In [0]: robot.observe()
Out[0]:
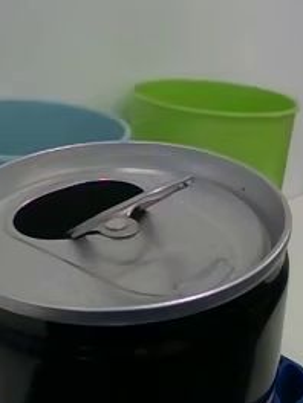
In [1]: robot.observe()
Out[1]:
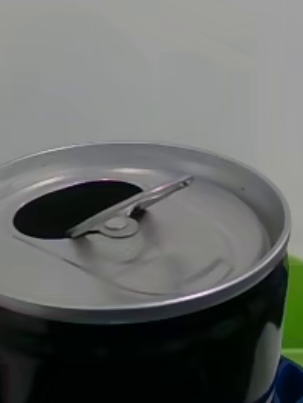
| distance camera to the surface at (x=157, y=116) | 18 inches |
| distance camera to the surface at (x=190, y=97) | 19 inches |
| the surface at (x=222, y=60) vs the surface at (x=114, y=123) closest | the surface at (x=114, y=123) |
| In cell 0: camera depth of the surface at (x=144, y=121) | 22 inches |
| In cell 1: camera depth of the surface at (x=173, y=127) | 19 inches |
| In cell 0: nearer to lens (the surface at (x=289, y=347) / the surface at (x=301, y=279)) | the surface at (x=289, y=347) |
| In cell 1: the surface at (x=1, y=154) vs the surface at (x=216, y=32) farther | the surface at (x=216, y=32) |
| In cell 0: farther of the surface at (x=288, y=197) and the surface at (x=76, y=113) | the surface at (x=288, y=197) |
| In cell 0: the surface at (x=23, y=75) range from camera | 21 inches |
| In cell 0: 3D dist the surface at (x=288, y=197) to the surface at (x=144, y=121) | 19 inches |
